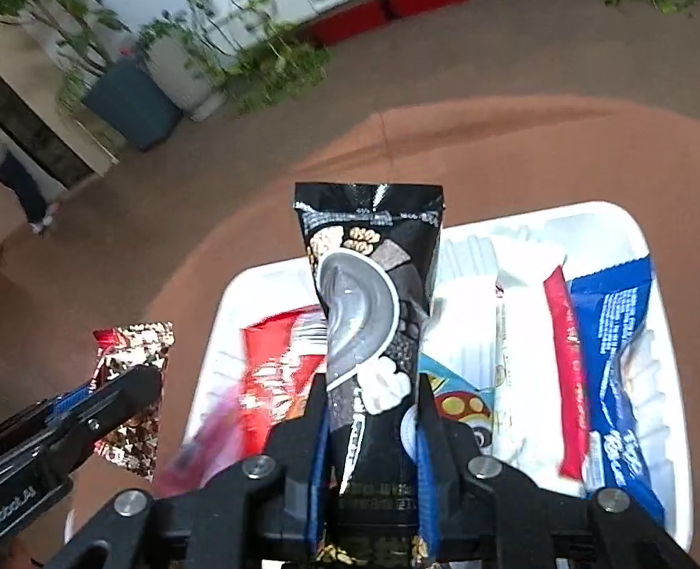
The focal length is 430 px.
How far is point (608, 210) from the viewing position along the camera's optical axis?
20.7 cm

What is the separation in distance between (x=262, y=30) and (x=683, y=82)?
1.707m

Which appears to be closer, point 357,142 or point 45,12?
point 357,142

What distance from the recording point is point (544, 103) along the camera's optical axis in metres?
0.313

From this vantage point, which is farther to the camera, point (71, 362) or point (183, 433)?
point (71, 362)

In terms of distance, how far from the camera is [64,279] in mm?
2050

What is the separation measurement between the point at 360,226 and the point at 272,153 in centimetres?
151.6

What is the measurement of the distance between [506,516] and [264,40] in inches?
82.64

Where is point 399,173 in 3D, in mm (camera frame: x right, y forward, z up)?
(41, 345, 92)

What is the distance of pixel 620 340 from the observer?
0.164 metres

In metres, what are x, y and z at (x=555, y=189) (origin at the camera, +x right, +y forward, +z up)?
(0.141, 0.267, 0.065)

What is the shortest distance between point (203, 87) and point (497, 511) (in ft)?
7.753

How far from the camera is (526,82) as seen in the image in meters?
1.084

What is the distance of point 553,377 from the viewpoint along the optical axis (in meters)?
0.169

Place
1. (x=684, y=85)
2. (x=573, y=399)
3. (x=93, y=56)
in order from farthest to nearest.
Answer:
(x=93, y=56) > (x=684, y=85) > (x=573, y=399)

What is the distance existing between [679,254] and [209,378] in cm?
31.1

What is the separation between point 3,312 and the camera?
8.440ft

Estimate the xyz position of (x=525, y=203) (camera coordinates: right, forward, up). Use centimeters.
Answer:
(12.0, 27.3, 5.5)

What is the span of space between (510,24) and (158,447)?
65.18 inches

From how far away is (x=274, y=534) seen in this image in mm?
66

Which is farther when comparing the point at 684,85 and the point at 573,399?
the point at 684,85

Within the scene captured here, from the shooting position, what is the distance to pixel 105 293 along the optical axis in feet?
5.441

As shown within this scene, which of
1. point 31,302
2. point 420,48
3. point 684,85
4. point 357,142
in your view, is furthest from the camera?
point 31,302
